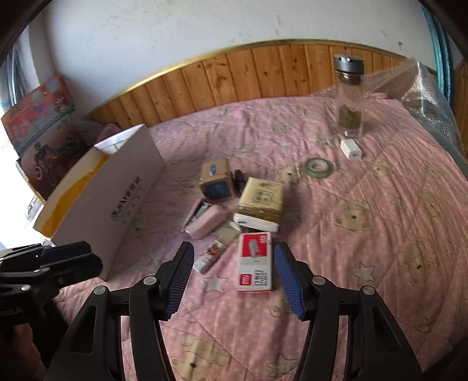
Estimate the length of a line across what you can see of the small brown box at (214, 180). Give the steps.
Real span ≈ 4.9 cm
Edges: (199, 184), (232, 177)
Apparent span = sqrt((232 - 199)^2 + (184 - 177)^2) = 34 px
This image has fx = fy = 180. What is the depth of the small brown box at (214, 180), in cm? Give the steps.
Distance from the camera = focal length * real span / apparent span = 180 * 4.9 / 34 = 25.9 cm
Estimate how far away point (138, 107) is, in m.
0.679
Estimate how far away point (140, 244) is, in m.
0.264
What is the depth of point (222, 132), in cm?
47.2
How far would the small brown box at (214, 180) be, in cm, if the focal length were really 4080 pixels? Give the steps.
Distance from the camera = focal length * real span / apparent span = 4080 * 4.9 / 34 = 588.0 cm
